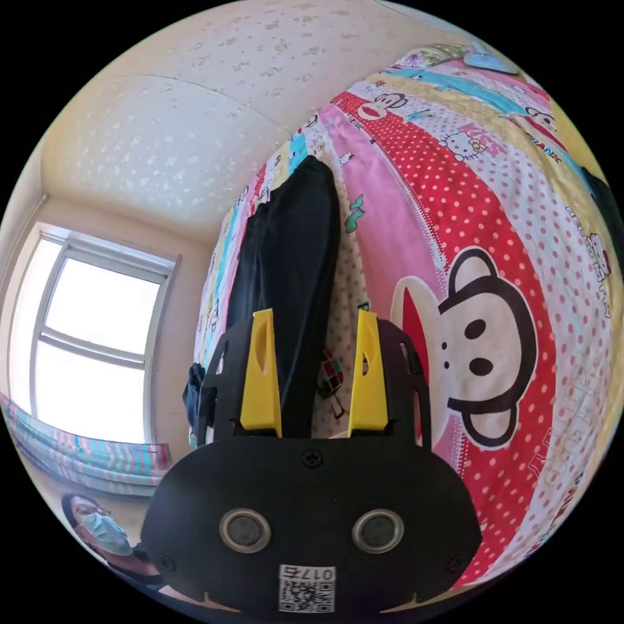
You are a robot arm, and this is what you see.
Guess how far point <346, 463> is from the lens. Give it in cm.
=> 4.3 cm
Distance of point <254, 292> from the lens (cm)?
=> 38.8 cm
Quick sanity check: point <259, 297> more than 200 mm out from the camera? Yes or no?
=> yes
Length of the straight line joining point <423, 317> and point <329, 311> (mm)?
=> 130 mm
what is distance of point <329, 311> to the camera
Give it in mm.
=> 260 mm
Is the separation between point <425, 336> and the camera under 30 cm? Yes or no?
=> yes
